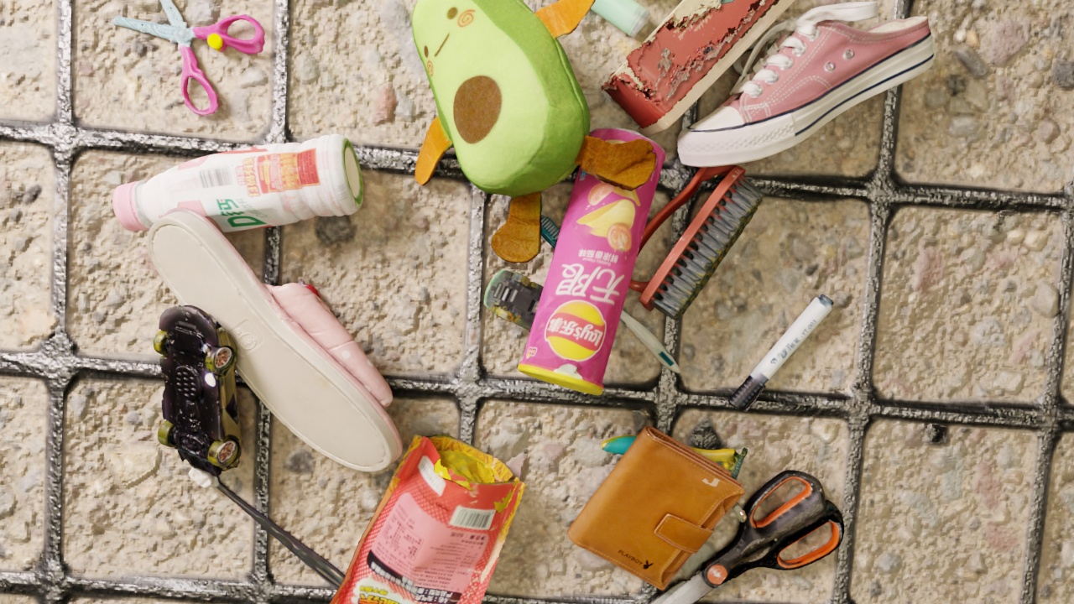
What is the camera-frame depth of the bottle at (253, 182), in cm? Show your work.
Edge pixels: (113, 209), (361, 171)
Actual size across the line of sight ~ 21.0 cm
Size in the image = sqrt((361 - 113)**2 + (209 - 171)**2) = 251 px
Focal length ~ 770 px
Distance = focal length * actual size / size in the image = 770 * 21.0 / 251 = 64.4 cm
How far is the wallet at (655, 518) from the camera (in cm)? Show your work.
Edge pixels: (695, 448), (611, 563)
Actual size across the line of sight ~ 12.7 cm
Size in the image = sqrt((695 - 611)**2 + (563 - 448)**2) = 142 px
Distance = focal length * actual size / size in the image = 770 * 12.7 / 142 = 68.9 cm
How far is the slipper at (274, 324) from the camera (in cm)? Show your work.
Edge pixels: (174, 211), (388, 467)
Actual size across the line of sight ~ 27.9 cm
Size in the image = sqrt((388 - 174)**2 + (467 - 211)**2) = 334 px
Distance = focal length * actual size / size in the image = 770 * 27.9 / 334 = 64.3 cm
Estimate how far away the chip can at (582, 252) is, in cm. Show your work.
Edge pixels: (652, 142), (586, 393)
Actual size across the line of sight ~ 21.5 cm
Size in the image = sqrt((652 - 586)**2 + (393 - 142)**2) = 260 px
Distance = focal length * actual size / size in the image = 770 * 21.5 / 260 = 63.7 cm
